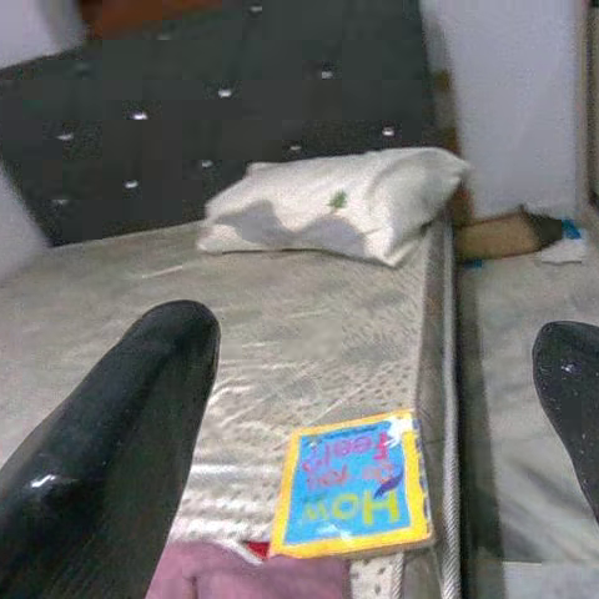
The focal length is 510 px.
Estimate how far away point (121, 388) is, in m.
0.07
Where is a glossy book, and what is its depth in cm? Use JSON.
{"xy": [355, 483], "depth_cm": 53.4}
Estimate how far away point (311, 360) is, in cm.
76.9
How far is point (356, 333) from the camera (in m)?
0.80
